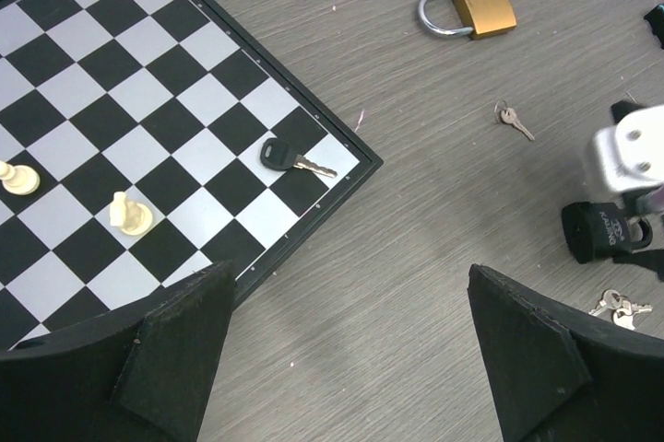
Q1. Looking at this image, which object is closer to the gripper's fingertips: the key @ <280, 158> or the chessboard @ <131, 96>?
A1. the key

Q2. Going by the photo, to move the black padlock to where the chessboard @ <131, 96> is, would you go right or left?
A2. left

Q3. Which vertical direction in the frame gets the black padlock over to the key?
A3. up

